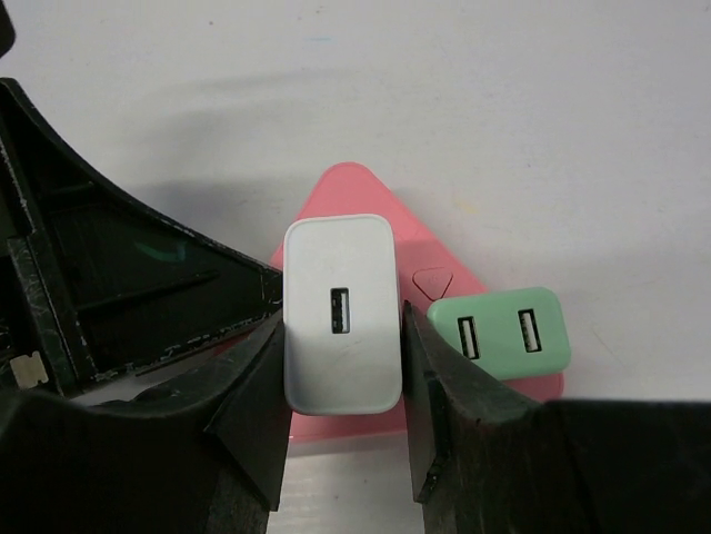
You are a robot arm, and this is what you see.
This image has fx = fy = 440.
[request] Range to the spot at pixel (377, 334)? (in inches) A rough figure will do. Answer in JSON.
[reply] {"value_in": 5}
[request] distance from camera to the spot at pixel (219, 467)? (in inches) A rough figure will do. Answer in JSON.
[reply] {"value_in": 3}
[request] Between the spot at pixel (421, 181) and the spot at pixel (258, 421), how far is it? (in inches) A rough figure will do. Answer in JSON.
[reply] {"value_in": 6}
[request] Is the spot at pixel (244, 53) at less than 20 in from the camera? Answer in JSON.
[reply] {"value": true}
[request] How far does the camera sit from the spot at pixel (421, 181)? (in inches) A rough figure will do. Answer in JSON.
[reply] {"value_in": 9}
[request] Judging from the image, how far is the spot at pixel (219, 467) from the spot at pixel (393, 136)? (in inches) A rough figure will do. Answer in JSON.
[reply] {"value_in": 8}
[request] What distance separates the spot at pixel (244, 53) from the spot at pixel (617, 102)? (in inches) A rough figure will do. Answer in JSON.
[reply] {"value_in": 9}
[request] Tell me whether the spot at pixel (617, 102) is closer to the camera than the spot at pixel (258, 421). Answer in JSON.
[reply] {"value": false}
